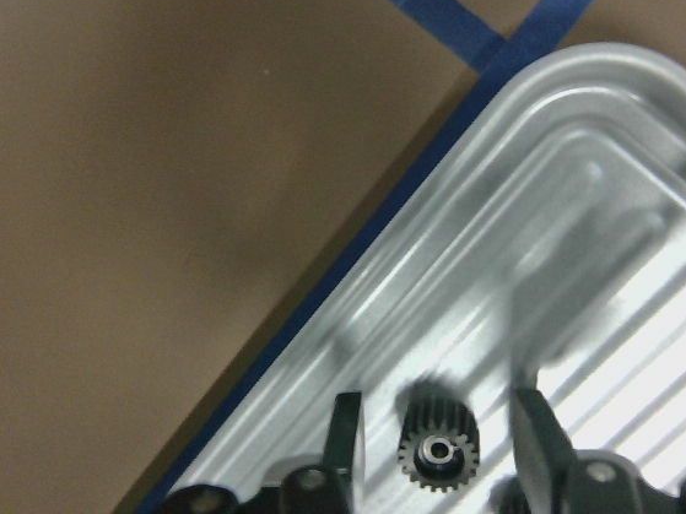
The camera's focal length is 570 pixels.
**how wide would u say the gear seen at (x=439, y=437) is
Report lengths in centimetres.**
roughly 2.0 centimetres

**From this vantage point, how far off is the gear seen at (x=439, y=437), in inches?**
roughly 5.8 inches

